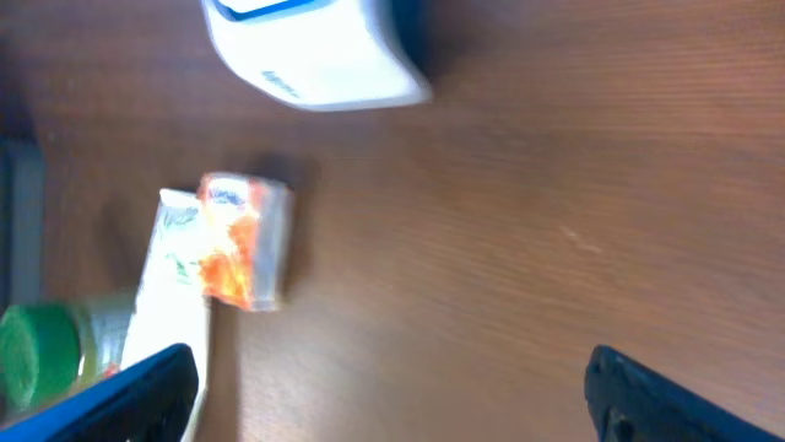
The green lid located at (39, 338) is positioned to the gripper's left.
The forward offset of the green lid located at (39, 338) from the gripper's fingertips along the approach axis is 12.6 centimetres.
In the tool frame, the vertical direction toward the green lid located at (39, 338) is down.
